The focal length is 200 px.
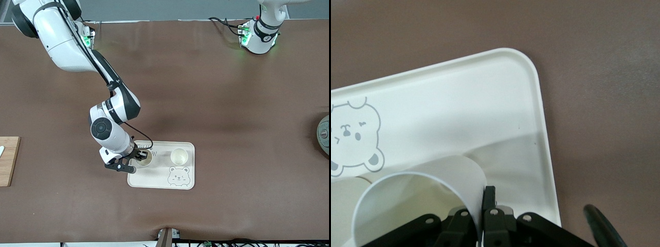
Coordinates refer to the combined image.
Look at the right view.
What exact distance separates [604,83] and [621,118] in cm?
3.6

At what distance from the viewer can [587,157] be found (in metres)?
0.187

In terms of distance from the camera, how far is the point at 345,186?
249mm

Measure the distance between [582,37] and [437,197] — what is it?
0.203 meters

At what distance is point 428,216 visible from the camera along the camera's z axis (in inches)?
4.38

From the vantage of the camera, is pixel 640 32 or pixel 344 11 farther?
pixel 344 11

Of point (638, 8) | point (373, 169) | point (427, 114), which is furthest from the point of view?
point (373, 169)

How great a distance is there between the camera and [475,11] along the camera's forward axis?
0.652 feet

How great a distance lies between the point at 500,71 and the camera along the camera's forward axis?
194 millimetres

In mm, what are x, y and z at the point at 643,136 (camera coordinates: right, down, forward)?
(130, 11, 175)

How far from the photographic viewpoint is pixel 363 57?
0.762 feet

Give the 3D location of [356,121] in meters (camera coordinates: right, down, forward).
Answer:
(-0.170, -0.003, 0.240)

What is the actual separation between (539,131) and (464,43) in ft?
0.383

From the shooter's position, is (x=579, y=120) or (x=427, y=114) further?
(x=427, y=114)

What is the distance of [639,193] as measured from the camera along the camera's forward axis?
179mm

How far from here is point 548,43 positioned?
186mm

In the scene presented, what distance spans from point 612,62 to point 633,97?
0.037m
